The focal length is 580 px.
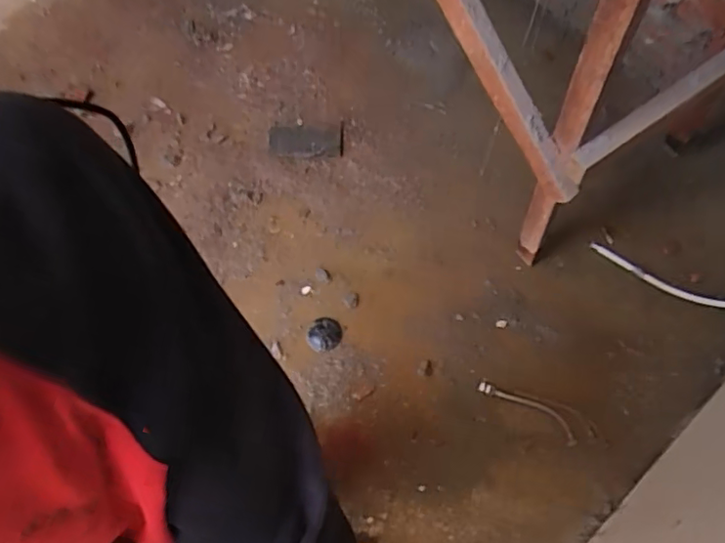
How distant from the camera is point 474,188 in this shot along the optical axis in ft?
5.272

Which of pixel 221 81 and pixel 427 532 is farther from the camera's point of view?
pixel 221 81

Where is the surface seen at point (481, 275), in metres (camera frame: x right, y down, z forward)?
(0.285, 0.011, 1.388)

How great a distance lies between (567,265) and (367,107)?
27.54 inches

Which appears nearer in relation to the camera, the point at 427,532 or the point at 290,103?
the point at 427,532

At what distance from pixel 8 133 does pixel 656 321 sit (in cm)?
145.1

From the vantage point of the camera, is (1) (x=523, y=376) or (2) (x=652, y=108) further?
(1) (x=523, y=376)

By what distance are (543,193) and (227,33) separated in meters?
0.992

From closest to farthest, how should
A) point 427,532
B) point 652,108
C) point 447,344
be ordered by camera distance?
1. point 652,108
2. point 427,532
3. point 447,344

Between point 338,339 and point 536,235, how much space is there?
20.29 inches

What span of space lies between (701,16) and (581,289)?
709mm

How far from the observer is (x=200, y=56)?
5.269ft

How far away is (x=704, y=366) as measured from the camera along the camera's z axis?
1.336 m

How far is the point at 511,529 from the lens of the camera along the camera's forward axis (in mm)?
1217

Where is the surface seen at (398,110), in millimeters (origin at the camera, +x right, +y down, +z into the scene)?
(100, -450, 1622)

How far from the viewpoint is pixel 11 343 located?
0.189m

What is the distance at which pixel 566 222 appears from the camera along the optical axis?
144.6 cm

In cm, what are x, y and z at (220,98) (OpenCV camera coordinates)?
(-37.9, -46.2, 154.3)

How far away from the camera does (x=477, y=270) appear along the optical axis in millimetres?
1389

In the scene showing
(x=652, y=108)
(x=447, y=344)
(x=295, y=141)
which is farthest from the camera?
(x=295, y=141)

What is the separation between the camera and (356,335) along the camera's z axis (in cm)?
136.6

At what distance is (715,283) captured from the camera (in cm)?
140.4

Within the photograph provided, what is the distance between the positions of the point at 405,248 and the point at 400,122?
416 millimetres
